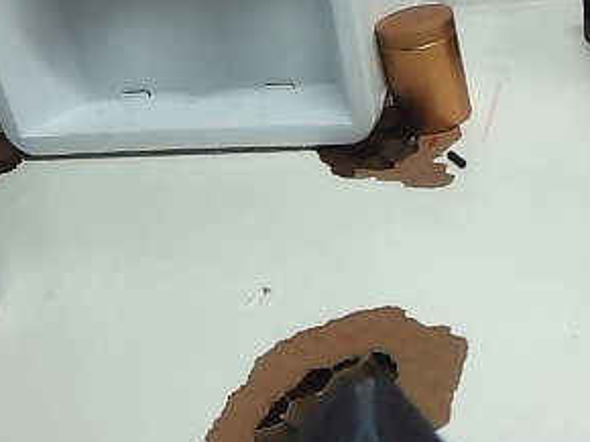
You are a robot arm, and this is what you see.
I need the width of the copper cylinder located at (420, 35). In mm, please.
46 mm
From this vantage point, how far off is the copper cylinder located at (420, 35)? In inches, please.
21.0 in
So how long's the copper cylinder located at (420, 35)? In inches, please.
2.9 in
